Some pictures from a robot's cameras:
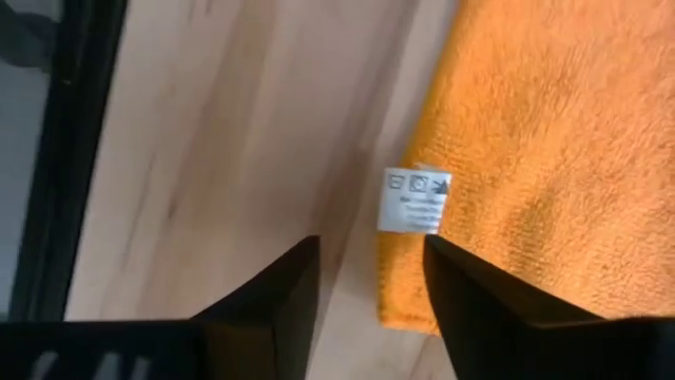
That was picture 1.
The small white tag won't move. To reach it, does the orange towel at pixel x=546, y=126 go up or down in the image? down
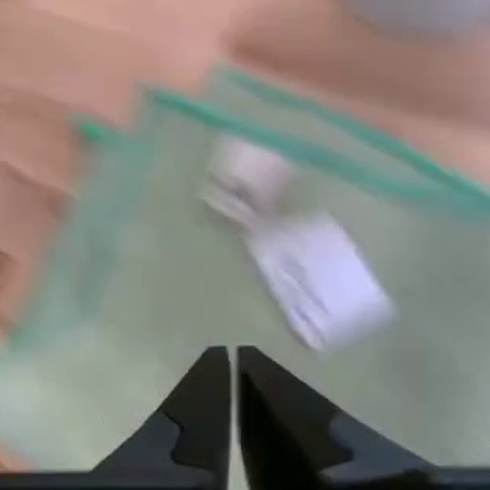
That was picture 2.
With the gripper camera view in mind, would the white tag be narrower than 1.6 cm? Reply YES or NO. NO
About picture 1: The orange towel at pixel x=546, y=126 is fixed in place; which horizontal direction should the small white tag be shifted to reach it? right
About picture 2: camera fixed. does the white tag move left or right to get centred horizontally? left
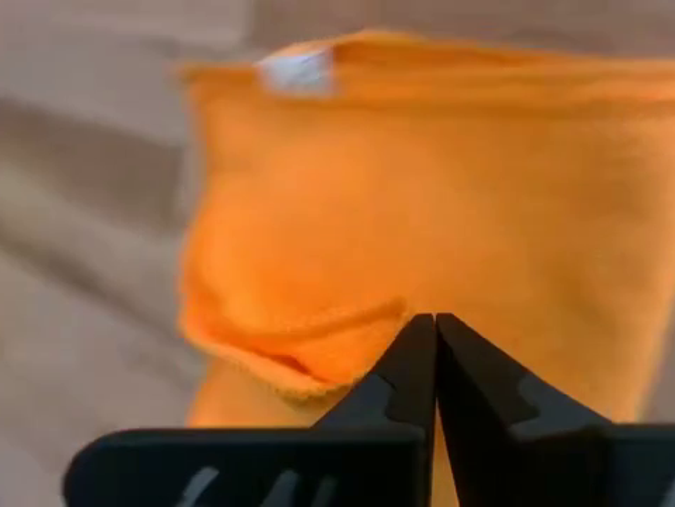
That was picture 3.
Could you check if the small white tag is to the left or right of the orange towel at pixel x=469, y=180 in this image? left
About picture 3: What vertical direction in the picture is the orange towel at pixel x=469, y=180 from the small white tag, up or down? down
